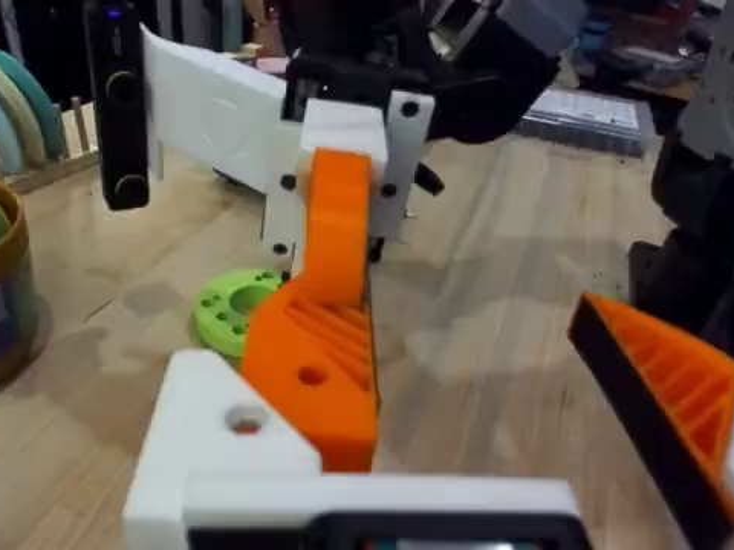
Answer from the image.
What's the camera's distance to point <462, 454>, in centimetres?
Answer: Point <462, 454> sits about 35.1 cm away.
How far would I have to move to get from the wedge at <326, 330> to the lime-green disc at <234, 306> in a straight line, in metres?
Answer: 0.261 m
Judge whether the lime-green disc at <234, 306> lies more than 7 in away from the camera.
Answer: yes
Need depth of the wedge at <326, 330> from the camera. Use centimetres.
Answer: It's 17.2 cm away.
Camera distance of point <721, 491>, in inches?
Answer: Close to 5.4 in.
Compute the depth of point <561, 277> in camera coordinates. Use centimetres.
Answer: Roughly 53.2 cm from the viewpoint.
